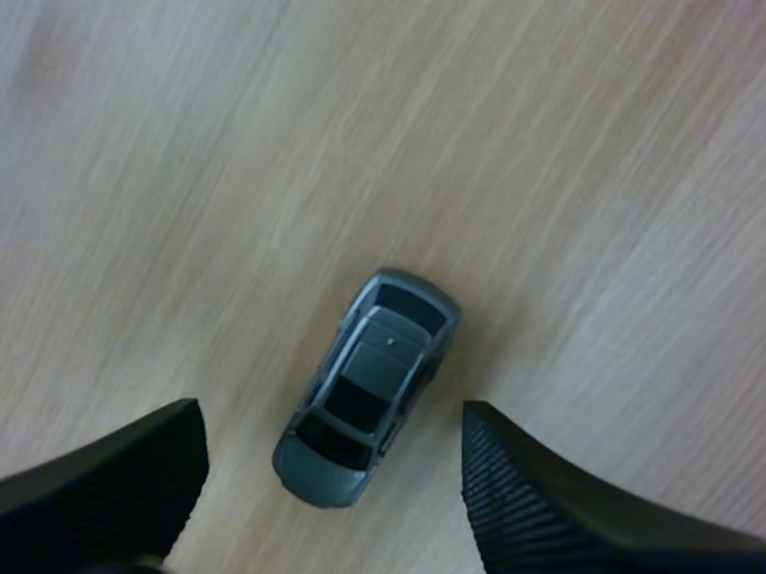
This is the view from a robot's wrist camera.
How wide does the car at (389, 347) measure in metres? Tell me briefly.
About 0.024 meters, judging by the image.
What's the distance to the car at (389, 347) from the camera position in metres? Tell me briefly.
Somewhere near 0.109 meters.
I need the length of the car at (389, 347). Measure in metres. Answer in a sentence.
I'd guess 0.067 meters.
